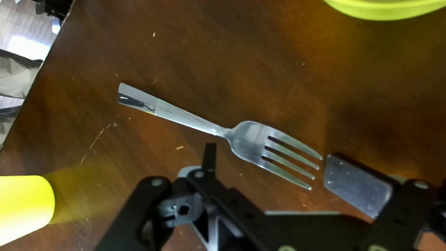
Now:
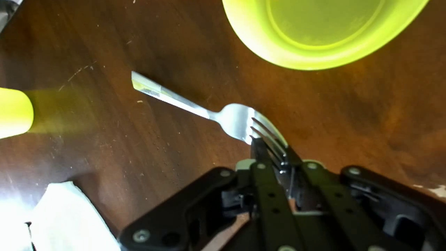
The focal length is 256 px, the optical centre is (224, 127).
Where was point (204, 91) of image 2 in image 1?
[264, 109]
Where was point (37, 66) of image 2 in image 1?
[55, 142]
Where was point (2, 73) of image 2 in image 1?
[18, 160]
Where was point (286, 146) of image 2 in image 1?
on the gripper
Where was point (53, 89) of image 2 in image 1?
[74, 163]
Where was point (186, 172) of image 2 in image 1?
hidden
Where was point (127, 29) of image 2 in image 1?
[150, 67]
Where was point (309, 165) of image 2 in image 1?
on the gripper
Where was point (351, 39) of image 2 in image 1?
out of view
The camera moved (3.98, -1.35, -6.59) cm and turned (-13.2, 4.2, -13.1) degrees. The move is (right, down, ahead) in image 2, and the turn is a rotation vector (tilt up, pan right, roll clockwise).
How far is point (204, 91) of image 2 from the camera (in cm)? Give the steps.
In image 1: (264, 109)
Lens distortion: small
Corrected for the turn = (264, 109) rotated by (13.2, -4.2, 13.1) degrees = (256, 57)
Shift in x = 256 - 204 = 52 px
Pixels from centre = 256 - 224 = 32 px
Depth = (focal length * move right - pixels from centre * move ahead) / shift = (256 * 3.98 - 32 * (-6.59)) / 52 = (1018.88 - (-210.88)) / 52 = 1229.76 / 52 = 23.6 cm
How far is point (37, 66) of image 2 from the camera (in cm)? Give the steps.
In image 1: (55, 142)
Lens distortion: small
Corrected for the turn = (55, 142) rotated by (13.2, -4.2, 13.1) degrees = (29, 37)
Shift in y = 37 - 66 = -29 px
Pixels from centre = 37 - 127 = -90 px
Depth = (focal length * move down - pixels from centre * move ahead) / shift = (256 * (-1.35) - (-90) * (-6.59)) / (-29) = (-345.6 - 593.1) / (-29) = -938.7 / (-29) = 32.4 cm
